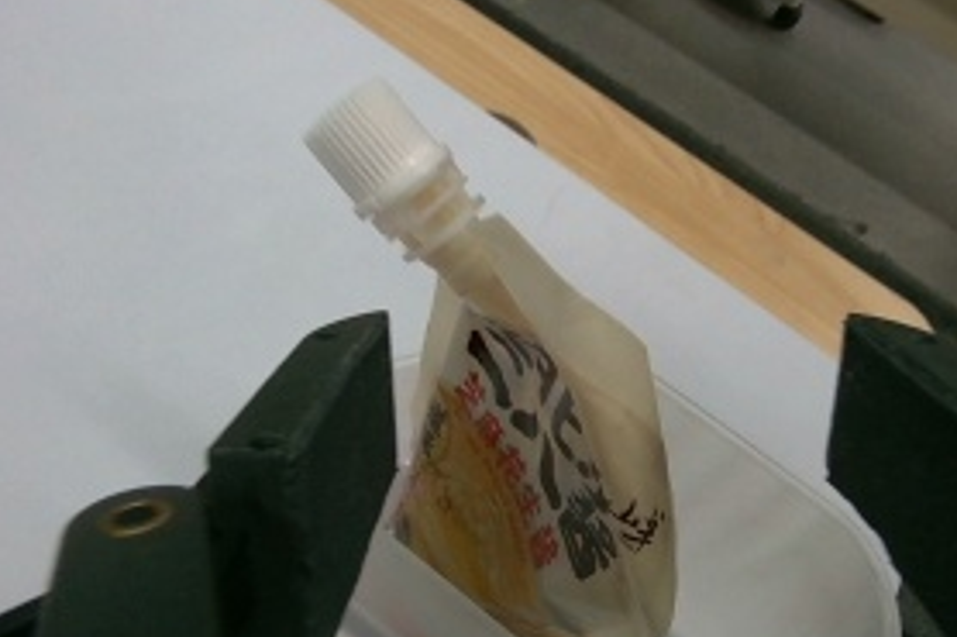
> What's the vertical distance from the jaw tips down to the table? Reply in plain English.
To bring its tips level with the table, the hand must descend 15.2 cm.
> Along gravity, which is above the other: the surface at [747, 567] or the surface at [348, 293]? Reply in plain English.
Of the surface at [747, 567] and the surface at [348, 293], the surface at [747, 567] is higher.
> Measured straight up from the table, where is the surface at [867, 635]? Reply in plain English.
Relative to the table, the height of the surface at [867, 635] is 8.0 cm.
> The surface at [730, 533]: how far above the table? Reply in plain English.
The surface at [730, 533] is 6.0 cm above the table.
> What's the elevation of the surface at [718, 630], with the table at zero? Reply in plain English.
Relative to the table, the height of the surface at [718, 630] is 2.5 cm.
